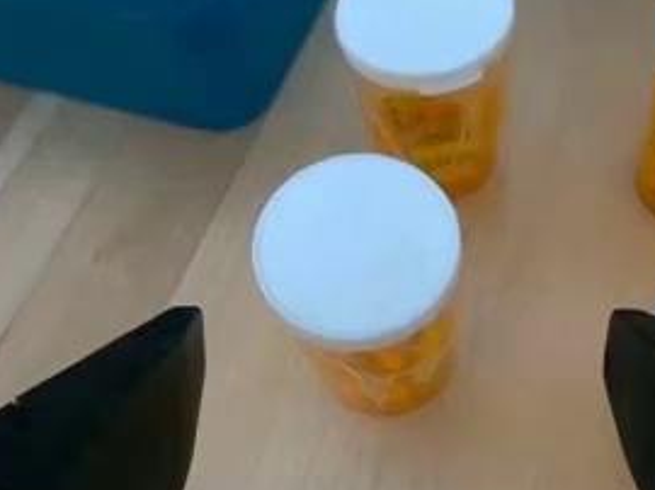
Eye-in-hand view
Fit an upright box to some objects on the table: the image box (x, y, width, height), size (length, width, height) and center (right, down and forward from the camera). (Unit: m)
orange pill bottle: [252, 153, 209, 262]; [0.043, 0.043, 0.068]; [0.011, 0.016, 0.197] m

